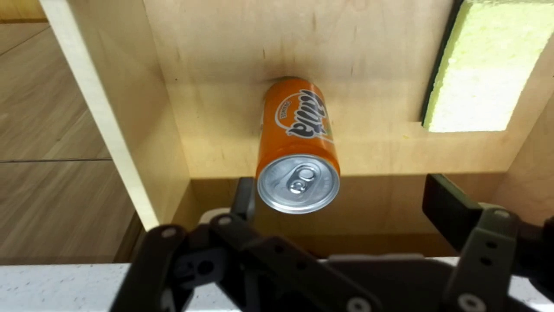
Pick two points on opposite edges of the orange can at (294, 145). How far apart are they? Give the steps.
True size ≈ 5.1 cm
Edge pixels: (260, 143), (335, 149)
Size in pixels = √((335 - 260)² + (149 - 143)²) = 75 px
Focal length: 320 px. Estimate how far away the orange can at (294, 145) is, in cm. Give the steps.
Distance = focal length · true size / size in pixels = 320 · 5.1 / 75 = 21.8 cm
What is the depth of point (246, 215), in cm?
12.3
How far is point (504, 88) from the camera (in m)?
0.254
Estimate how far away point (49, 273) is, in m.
0.235
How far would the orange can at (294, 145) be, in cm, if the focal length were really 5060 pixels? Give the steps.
Distance = focal length · true size / size in pixels = 5060 · 5.1 / 75 = 344.1 cm
